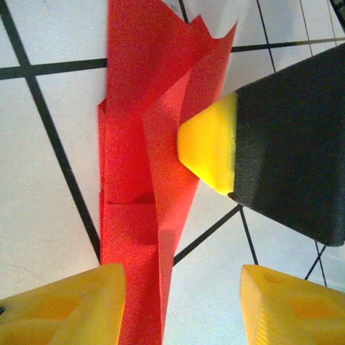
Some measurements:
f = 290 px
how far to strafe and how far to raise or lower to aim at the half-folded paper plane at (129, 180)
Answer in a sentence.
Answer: The offset is 2.3cm to the left and 1.3cm up.
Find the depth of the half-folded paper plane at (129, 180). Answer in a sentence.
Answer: I'd say 12.8cm.
